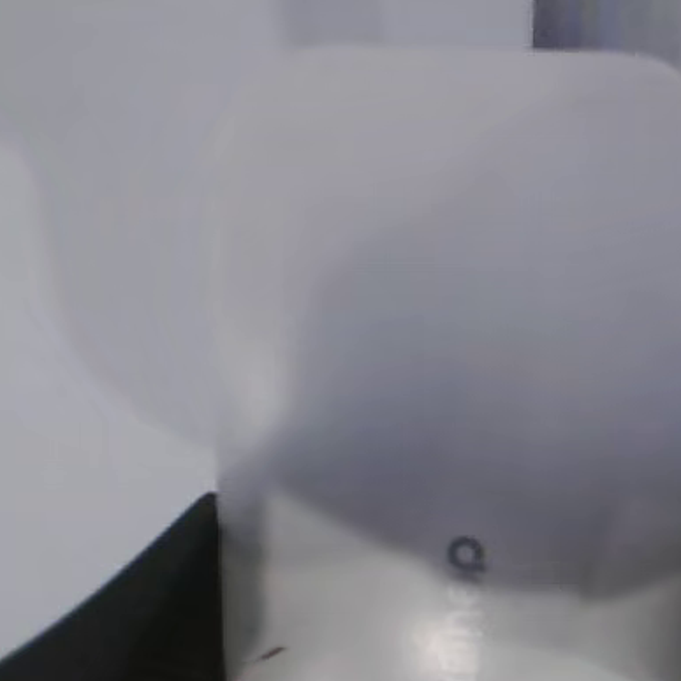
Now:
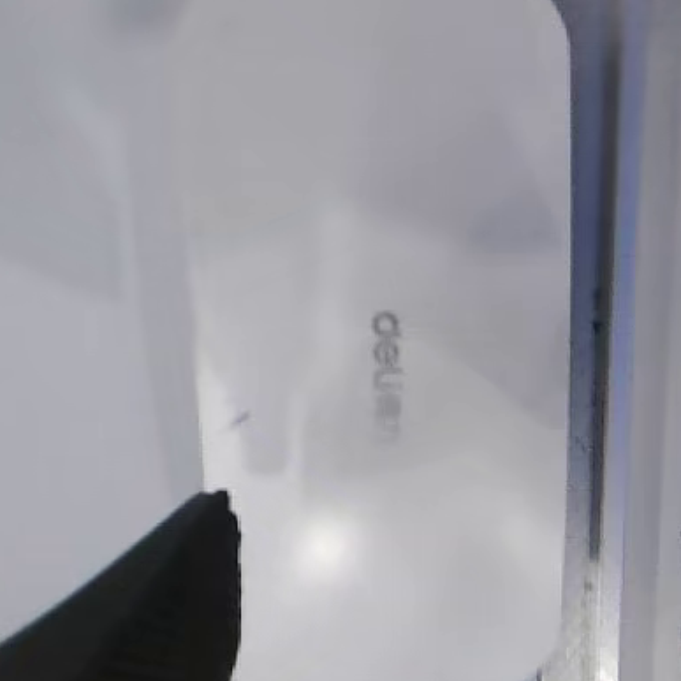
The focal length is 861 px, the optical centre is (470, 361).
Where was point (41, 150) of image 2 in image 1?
[103, 60]
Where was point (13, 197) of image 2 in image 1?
[77, 101]
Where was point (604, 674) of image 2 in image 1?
hidden
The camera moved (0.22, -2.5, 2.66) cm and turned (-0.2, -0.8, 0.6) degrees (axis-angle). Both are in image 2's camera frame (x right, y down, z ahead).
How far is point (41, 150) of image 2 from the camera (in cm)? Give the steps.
Same point in image 1: (103, 60)
Lens distortion: small
With the camera's turn undone = (103, 60) rotated by (0.2, 0.8, -0.6) degrees = (114, 62)
Disparity in y = 62 - 150 = -88 px
Pixels from centre = 62 - 361 = -299 px
Depth = (focal length × move down - pixels from centre × move ahead) / disparity = (861 × (-2.5) - (-299) × 2.66) / (-88) = (-2152.5 - (-795.34)) / (-88) = -1357.16 / (-88) = 15.4 cm
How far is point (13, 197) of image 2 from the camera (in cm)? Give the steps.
Same point in image 1: (77, 101)
Lens distortion: small
With the camera's turn undone = (77, 101) rotated by (0.2, 0.8, -0.6) degrees = (88, 103)
Disparity in y = 103 - 197 = -94 px
Pixels from centre = 103 - 361 = -258 px
Depth = (focal length × move down - pixels from centre × move ahead) / disparity = (861 × (-2.5) - (-258) × 2.66) / (-94) = (-2152.5 - (-686.28)) / (-94) = -1466.22 / (-94) = 15.6 cm
